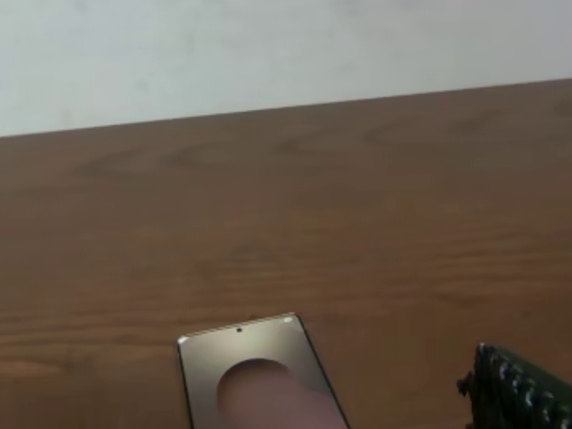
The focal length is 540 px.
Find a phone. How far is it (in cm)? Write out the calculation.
Pixel: (270, 428)
Opposite edges: (190, 422), (332, 395)
Apparent size = √((332 - 190)² + (422 - 395)²) = 145 px
Actual size ≈ 7.8 cm
Depth = focal length × actual size / apparent size = 540 × 7.8 / 145 = 29.0 cm
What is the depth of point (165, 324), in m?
0.339
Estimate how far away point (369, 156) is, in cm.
52.3
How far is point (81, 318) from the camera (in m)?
0.347
